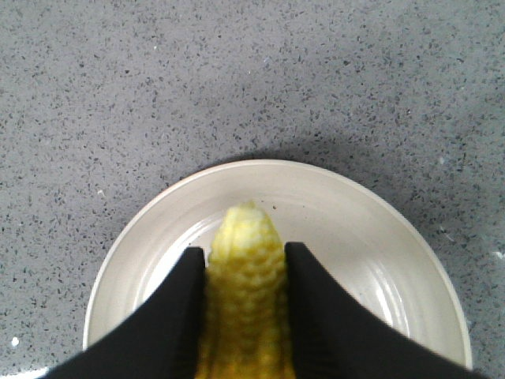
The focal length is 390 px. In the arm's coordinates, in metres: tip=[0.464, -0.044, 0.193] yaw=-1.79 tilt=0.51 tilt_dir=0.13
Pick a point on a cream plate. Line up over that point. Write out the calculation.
Cream plate: pixel (371, 249)
Spot straight below the gripper: (244, 270)
Offset right in the image ≈ 0.052 m
Offset up in the image ≈ -0.001 m
Image right, in the arm's axes = (cos(yaw), sin(yaw)) = (cos(-1.79), sin(-1.79)) = (-0.217, -0.976)
Image up, in the arm's axes = (-sin(yaw), cos(yaw)) = (0.976, -0.217)
Move = offset right · image right + offset up · image up = 0.052 · (-0.217, -0.976) + (-0.001) · (0.976, -0.217) = (-0.012, -0.051) m
Target = tip + move = (0.464, -0.044) + (-0.012, -0.051) = (0.452, -0.095) m
Length of the move = √((-0.012)² + (-0.051)²) = 0.052 m
Already lined up (within 0.02 m)? 0.052 ≥ 0.02, so no
